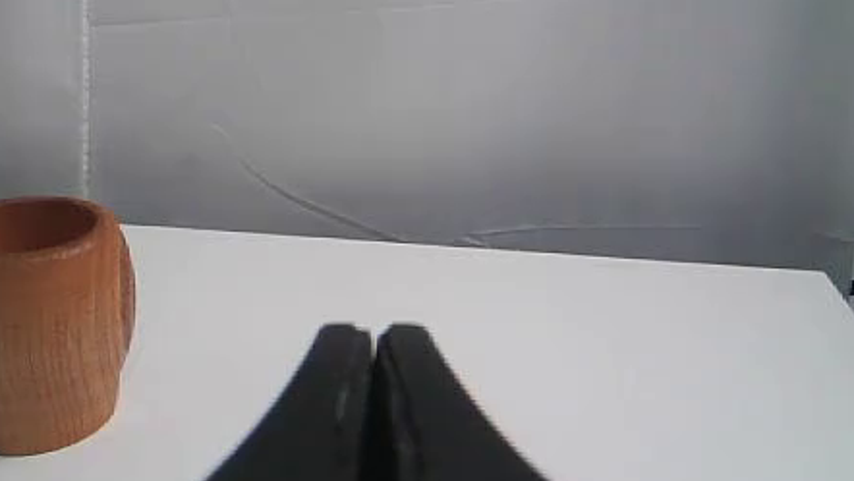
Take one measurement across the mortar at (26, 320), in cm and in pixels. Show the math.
True size: about 13.4 cm
Opposite edges: (26, 198), (26, 454)
Size in the image = 454 - 198 = 256 px
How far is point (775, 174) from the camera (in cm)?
79.1
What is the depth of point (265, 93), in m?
0.825
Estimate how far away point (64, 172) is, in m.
0.860
